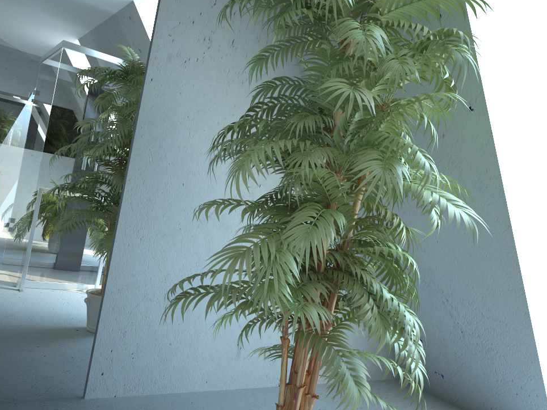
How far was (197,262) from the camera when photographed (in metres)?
2.63

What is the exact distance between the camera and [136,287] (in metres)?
2.46

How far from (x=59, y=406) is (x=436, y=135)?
2101 mm

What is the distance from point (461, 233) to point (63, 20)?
2091mm

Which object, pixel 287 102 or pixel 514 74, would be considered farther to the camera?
pixel 514 74

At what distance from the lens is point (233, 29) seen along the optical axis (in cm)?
261

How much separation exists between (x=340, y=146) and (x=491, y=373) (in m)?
1.93

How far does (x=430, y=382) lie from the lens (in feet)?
11.0

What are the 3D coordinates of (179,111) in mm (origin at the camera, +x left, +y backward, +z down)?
(465, -2493, -464)

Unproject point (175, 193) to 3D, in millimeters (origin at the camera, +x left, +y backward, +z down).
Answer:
(493, -2522, -60)

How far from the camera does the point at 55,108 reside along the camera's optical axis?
2.19m

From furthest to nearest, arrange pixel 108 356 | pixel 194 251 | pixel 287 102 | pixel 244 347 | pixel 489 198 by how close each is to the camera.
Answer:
1. pixel 244 347
2. pixel 194 251
3. pixel 108 356
4. pixel 489 198
5. pixel 287 102

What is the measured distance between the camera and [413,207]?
2.68 m

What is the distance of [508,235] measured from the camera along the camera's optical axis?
89.7 inches

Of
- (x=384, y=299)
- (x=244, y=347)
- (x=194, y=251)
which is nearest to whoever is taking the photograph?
(x=384, y=299)

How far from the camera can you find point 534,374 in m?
2.57

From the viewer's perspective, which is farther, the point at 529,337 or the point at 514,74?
the point at 529,337

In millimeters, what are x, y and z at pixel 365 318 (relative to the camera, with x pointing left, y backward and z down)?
(-271, -1477, 333)

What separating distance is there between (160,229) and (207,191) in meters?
0.32

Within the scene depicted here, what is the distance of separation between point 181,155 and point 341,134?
1.06m

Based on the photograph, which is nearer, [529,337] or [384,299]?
[384,299]

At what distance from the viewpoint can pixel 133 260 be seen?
244 centimetres

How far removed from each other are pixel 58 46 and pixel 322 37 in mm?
1176
